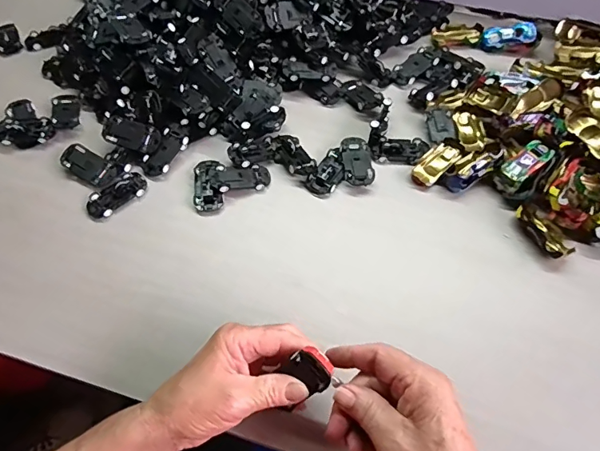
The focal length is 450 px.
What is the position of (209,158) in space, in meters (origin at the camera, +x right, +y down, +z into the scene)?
(-0.100, -0.074, 0.498)

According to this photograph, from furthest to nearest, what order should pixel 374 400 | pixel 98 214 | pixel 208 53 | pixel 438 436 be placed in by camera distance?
pixel 208 53
pixel 98 214
pixel 374 400
pixel 438 436

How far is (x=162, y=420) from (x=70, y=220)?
0.253m

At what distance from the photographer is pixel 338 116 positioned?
0.534 m

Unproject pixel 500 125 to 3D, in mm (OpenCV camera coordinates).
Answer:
(220, -109, 492)

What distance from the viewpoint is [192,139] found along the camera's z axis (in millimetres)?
511

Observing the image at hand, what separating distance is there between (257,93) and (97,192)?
0.677 feet

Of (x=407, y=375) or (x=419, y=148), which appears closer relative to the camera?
(x=407, y=375)

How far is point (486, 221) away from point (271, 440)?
0.292 m

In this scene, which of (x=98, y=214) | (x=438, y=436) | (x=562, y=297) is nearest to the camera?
(x=438, y=436)

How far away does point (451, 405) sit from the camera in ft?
0.888

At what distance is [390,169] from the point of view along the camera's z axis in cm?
49.0

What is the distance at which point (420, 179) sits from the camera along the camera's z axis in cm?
48.0

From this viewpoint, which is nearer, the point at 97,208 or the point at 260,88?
the point at 97,208

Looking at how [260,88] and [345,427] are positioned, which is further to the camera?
[260,88]

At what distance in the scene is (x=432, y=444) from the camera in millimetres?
261

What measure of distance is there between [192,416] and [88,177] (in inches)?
11.99

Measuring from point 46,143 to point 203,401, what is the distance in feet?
1.225

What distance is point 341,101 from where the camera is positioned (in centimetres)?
54.0

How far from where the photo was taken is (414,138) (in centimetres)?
50.4

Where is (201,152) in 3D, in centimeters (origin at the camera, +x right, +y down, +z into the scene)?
(-11.0, -8.2, 50.2)

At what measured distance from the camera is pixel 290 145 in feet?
1.611

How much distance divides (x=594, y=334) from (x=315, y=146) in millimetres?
328
